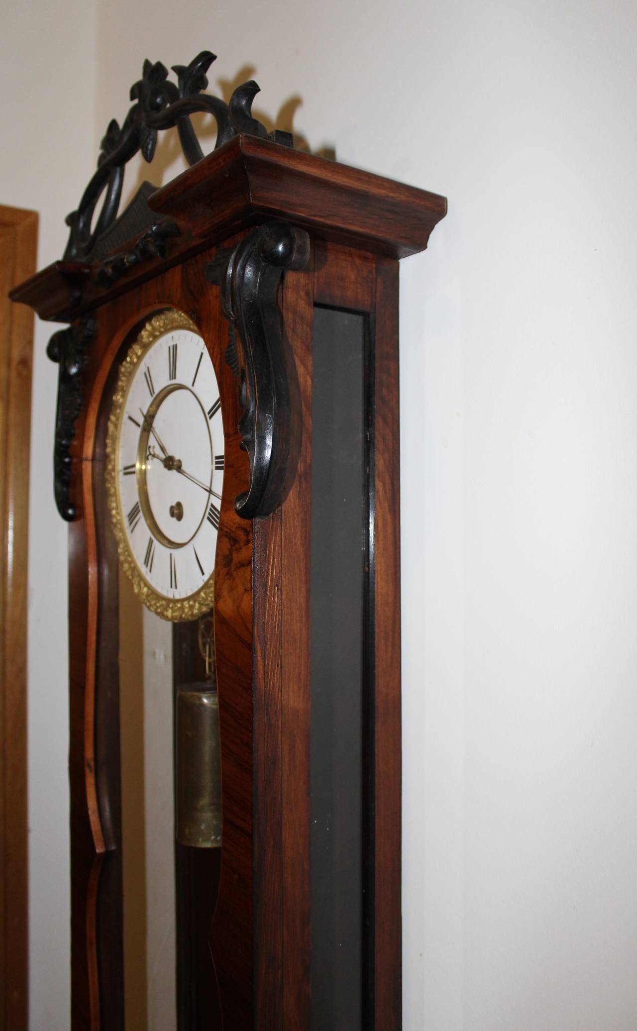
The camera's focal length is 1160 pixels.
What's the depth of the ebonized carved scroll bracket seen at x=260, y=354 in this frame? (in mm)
around 627 mm

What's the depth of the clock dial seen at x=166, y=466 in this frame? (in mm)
around 755 mm

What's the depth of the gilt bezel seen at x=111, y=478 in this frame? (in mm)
around 816 mm

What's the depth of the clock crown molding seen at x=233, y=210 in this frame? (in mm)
around 625 mm

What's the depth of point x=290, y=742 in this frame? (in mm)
around 645 mm

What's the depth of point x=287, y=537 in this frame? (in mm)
around 642 mm

